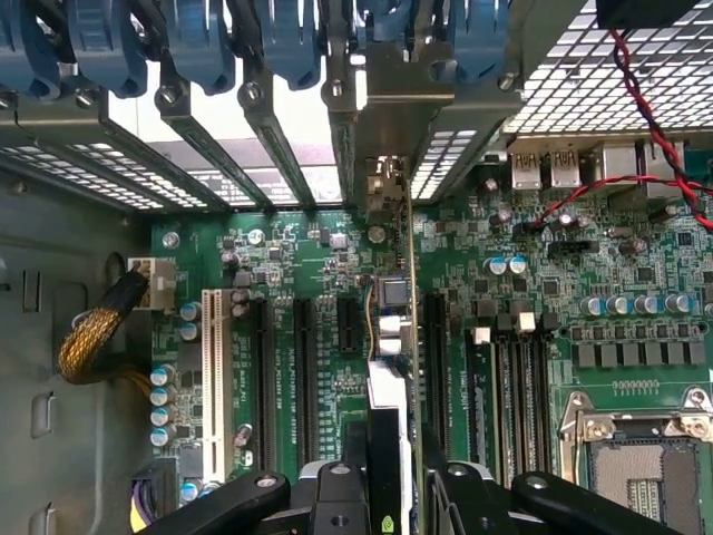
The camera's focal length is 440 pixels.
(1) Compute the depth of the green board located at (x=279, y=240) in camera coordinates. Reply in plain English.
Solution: The scene depth at the green board located at (x=279, y=240) is 8.4 in.
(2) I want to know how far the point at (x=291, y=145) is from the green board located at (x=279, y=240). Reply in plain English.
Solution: Between the point at (x=291, y=145) and the green board located at (x=279, y=240), the distance is 3.4 in.
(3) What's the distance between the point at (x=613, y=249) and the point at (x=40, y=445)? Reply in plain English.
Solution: The segment joining the point at (x=613, y=249) and the point at (x=40, y=445) has a length of 9.9 in.
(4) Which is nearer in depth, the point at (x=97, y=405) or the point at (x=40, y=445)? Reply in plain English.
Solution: Depth-wise, of the point at (x=97, y=405) and the point at (x=40, y=445), the nearer is the point at (x=40, y=445).
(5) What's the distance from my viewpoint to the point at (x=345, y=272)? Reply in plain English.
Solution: The distance from the camera to the point at (x=345, y=272) is 8.3 in.
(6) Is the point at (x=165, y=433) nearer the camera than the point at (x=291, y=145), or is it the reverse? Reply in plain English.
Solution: Looking at the point at (x=165, y=433) and the point at (x=291, y=145), what sits nearer the lens is the point at (x=291, y=145).
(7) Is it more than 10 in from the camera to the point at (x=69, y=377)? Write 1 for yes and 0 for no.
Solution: 0
